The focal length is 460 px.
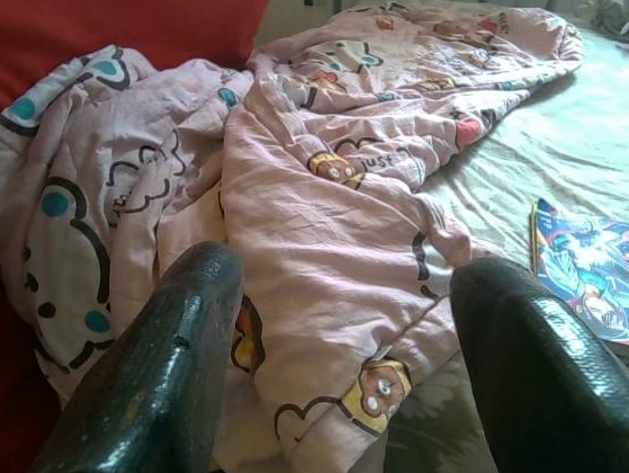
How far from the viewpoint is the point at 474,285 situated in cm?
9.1

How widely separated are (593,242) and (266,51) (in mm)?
757

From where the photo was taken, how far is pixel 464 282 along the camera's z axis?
0.315 ft

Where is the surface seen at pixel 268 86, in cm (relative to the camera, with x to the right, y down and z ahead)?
(-5.7, -18.2, 55.2)

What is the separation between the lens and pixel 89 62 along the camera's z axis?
21.08 inches

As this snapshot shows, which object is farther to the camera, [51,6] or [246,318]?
[51,6]

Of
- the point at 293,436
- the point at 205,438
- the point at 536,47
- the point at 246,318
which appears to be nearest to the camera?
the point at 205,438

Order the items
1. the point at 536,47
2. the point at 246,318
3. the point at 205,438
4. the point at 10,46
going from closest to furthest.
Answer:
the point at 205,438 → the point at 246,318 → the point at 10,46 → the point at 536,47

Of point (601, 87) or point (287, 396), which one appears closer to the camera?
point (287, 396)

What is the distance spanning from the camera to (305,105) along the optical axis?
0.666m

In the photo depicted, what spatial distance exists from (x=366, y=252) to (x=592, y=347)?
336 millimetres

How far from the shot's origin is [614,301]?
43.0 cm

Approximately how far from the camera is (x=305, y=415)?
0.330 meters

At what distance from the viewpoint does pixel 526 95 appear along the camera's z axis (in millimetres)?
824

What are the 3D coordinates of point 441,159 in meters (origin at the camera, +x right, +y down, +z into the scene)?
(0.167, -0.101, 0.597)

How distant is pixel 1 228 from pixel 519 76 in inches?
33.77

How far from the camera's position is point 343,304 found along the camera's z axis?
1.187 feet

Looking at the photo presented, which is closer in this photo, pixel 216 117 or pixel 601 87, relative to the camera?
pixel 216 117

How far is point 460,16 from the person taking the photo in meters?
1.238

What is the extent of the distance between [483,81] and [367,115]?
0.857ft

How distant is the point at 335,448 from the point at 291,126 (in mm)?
342

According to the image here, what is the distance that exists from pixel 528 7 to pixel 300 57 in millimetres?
980

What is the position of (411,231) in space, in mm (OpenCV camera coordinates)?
(90, -4, 423)
